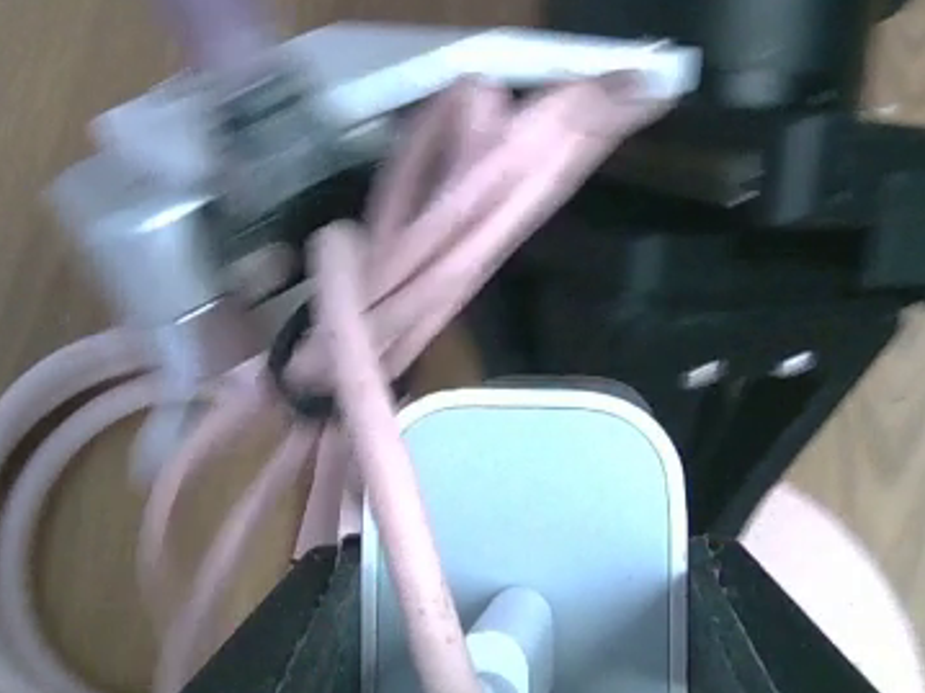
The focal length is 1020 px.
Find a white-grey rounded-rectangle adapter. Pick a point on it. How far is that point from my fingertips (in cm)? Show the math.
Where the fingertips would meet: pixel (527, 605), depth ≈ 9.5 cm
White-grey rounded-rectangle adapter: pixel (550, 483), depth ≈ 8.4 cm
Forward = object depth − fingertip depth = 8.4 − 9.5 = -1.1 cm
Right of the fingertips ≈ 0.2 cm
Down from the fingertips ≈ -1.4 cm
Total distance = √(forward² + right² + down²) = √((-1.1)² + 0.2² + (-1.4)²) = 1.8 cm
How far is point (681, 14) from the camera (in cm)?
14.6
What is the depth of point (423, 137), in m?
0.124
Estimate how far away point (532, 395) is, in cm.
8.6
